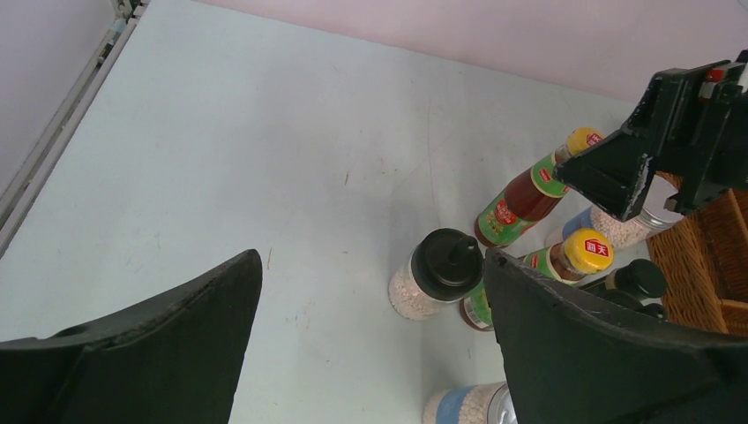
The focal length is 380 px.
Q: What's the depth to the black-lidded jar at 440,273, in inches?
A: That's 12.7 in.
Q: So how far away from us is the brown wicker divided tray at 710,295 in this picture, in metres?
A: That's 0.433 m.
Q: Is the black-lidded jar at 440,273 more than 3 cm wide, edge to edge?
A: Yes
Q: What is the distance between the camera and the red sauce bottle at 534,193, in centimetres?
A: Looks like 37.9 cm.
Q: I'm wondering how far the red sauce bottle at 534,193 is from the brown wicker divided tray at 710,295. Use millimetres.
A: Close to 260 mm.
